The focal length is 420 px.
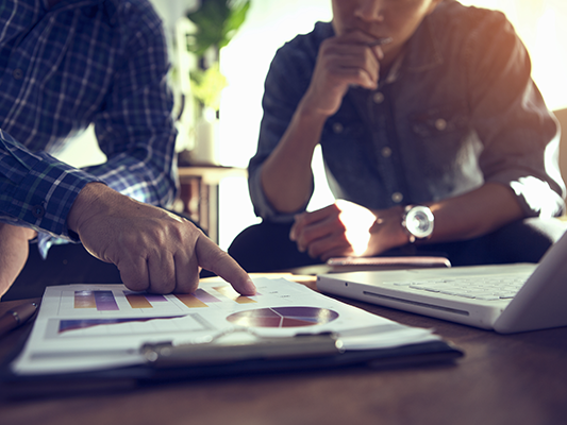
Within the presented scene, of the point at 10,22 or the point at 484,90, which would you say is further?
the point at 484,90

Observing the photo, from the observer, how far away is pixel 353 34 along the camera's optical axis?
0.97 meters

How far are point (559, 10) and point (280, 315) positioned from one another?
2.14m

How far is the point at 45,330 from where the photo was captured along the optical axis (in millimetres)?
239

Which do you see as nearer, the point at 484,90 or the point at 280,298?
the point at 280,298

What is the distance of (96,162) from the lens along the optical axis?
2.17 m

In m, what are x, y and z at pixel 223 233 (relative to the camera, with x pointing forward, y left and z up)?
(2.90, 0.41, -0.14)

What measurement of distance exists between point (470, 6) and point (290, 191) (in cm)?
70

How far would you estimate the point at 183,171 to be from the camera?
187 centimetres

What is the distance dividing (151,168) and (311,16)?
2.14m

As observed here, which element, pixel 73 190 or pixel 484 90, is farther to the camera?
pixel 484 90

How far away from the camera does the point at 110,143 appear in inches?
38.2

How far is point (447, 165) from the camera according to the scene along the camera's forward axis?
116cm

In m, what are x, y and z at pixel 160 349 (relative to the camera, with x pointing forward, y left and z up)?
(0.21, 0.06, -0.07)

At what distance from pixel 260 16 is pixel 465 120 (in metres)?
2.10

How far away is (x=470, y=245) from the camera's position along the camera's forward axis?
89 centimetres

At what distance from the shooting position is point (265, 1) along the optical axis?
280cm

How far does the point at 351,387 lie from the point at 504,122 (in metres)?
0.98

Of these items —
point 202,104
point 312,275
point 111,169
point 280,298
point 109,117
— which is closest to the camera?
point 280,298

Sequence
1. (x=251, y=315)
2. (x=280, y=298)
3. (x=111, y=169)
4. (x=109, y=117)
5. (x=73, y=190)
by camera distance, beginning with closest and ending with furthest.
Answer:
(x=251, y=315) → (x=280, y=298) → (x=73, y=190) → (x=111, y=169) → (x=109, y=117)

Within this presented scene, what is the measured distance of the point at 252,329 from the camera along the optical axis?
254 millimetres

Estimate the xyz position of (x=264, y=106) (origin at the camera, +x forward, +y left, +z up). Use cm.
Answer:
(124, 6, 31)

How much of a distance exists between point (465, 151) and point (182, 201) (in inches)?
50.4
